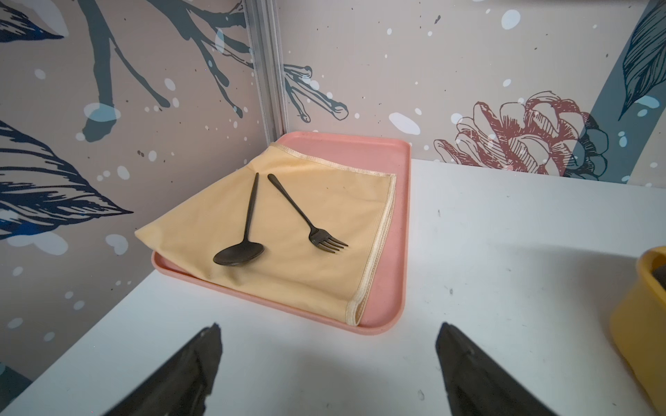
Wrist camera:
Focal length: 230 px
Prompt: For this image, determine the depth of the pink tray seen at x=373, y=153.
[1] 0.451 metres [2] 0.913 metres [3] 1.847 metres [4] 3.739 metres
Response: [1] 0.451 metres

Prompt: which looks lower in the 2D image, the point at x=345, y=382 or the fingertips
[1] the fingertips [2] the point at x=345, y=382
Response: [2] the point at x=345, y=382

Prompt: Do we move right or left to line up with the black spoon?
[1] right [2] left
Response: [2] left

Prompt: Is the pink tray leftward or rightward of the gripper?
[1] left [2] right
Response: [2] right

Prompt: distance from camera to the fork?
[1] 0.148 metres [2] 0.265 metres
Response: [2] 0.265 metres

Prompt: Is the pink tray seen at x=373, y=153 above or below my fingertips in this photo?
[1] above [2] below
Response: [1] above

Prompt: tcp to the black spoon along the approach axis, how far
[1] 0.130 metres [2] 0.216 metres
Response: [1] 0.130 metres

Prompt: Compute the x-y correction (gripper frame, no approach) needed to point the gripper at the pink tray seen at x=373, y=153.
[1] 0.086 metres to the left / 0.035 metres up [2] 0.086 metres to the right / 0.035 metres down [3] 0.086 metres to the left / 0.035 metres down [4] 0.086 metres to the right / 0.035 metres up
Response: [2] 0.086 metres to the right / 0.035 metres down

